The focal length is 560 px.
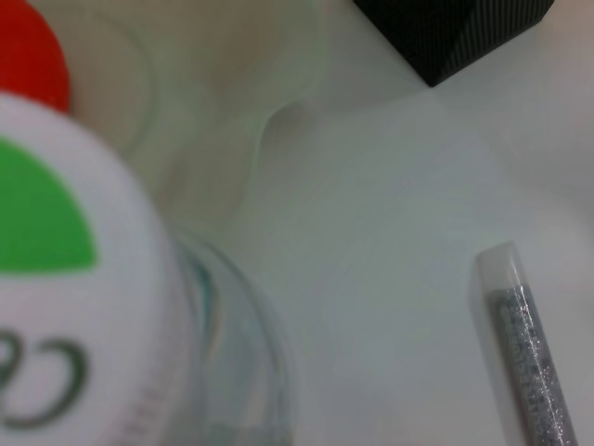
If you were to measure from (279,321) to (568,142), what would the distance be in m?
0.15

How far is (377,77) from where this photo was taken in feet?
0.83

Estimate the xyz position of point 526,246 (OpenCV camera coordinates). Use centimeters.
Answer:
(9.5, 0.9, 22.9)

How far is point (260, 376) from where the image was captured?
0.20 m

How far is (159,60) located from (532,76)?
0.549 feet

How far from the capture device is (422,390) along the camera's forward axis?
0.21m

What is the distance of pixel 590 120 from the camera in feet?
0.83

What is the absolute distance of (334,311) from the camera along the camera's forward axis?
214mm

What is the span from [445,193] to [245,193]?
83mm

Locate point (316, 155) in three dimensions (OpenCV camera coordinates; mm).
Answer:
(11, -29, 238)

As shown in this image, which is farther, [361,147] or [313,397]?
[361,147]

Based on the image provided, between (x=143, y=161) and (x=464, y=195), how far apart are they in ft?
0.44

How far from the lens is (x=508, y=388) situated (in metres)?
0.21

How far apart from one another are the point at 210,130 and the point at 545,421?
167mm

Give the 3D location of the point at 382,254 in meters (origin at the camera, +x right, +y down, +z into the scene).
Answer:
(0.036, 0.011, 0.224)

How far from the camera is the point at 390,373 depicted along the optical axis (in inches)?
8.16

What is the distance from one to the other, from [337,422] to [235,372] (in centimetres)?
4.0

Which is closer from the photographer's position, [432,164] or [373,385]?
[373,385]

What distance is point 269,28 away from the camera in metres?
0.23

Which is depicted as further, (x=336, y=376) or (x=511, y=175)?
(x=511, y=175)

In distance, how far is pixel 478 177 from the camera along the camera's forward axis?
9.40 inches
